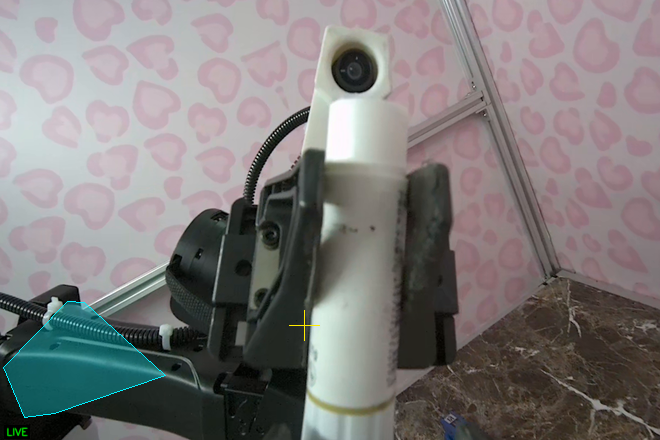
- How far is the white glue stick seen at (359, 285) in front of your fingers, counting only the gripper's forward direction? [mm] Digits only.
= 10
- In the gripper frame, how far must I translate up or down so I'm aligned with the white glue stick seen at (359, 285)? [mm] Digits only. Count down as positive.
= -31
